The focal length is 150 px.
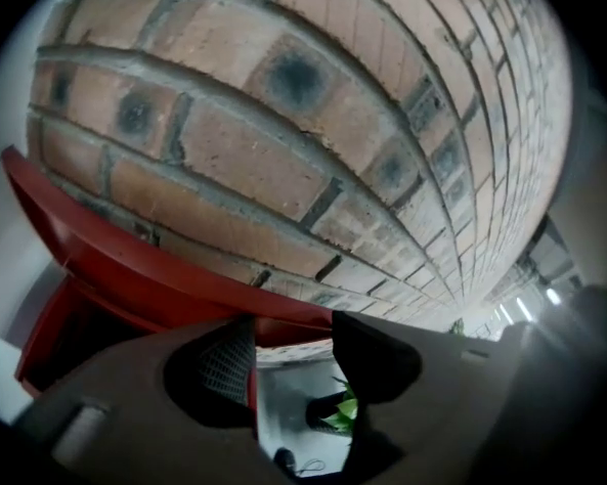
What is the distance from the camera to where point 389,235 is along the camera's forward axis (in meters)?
0.171

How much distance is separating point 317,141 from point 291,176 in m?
0.031

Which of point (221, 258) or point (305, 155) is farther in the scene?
point (221, 258)

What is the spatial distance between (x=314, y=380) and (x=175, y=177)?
3.624 feet

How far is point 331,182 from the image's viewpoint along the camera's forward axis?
0.116 metres

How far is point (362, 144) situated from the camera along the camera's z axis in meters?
0.100

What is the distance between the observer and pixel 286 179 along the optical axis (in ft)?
0.355

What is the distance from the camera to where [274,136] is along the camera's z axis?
0.287 ft

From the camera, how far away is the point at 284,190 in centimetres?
11.4

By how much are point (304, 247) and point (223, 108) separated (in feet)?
0.433

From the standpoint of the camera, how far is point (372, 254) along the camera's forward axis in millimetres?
187

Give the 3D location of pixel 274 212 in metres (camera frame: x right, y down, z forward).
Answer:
(-0.023, -0.025, 0.124)

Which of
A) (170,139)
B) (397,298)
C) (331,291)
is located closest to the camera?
(170,139)

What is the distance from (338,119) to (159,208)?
0.503 feet

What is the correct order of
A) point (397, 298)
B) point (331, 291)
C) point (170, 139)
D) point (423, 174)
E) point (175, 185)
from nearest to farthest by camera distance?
point (170, 139), point (175, 185), point (423, 174), point (331, 291), point (397, 298)

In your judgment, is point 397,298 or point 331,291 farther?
point 397,298

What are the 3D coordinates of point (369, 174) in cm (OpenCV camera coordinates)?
(5.4, -5.6, 11.6)

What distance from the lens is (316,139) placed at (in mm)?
93

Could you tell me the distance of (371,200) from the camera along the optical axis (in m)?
0.133

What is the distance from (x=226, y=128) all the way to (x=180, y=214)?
0.258 ft

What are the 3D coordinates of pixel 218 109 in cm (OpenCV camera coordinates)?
(-5.1, -8.1, 6.9)

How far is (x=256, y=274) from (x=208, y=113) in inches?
6.16

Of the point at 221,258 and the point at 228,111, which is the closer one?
the point at 228,111
